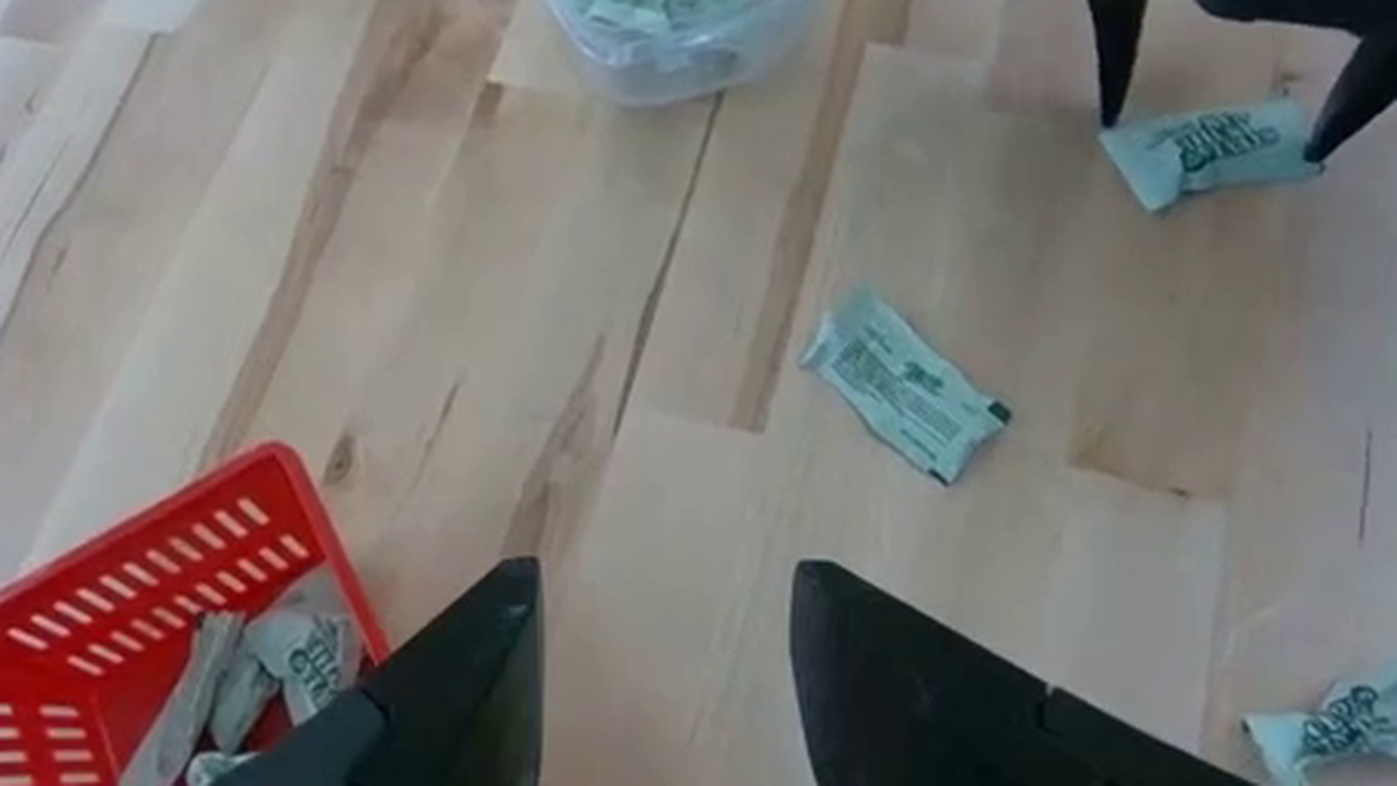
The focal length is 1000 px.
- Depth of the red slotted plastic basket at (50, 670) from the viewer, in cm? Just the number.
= 28.3
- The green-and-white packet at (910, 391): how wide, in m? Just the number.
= 0.031
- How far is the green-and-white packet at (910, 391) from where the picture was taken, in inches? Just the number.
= 11.8
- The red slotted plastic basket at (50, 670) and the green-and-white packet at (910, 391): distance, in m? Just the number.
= 0.264
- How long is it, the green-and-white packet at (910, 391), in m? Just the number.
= 0.060
